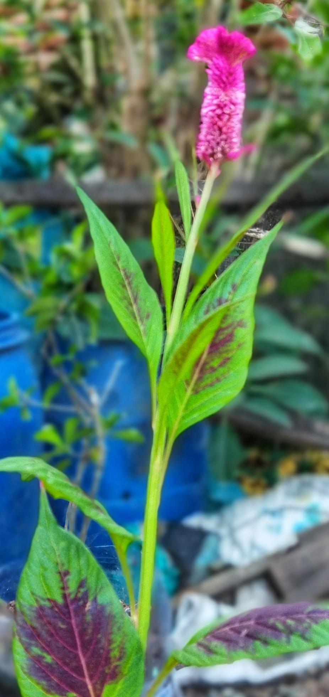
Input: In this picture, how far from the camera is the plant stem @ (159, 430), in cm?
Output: Somewhere near 54.2 cm.
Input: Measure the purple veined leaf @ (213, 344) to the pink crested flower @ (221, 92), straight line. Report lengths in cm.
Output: My estimate is 13.2 cm.
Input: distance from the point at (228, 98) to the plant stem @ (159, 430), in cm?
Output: About 18.1 cm, straight-line.
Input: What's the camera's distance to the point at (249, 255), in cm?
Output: That's 52.7 cm.
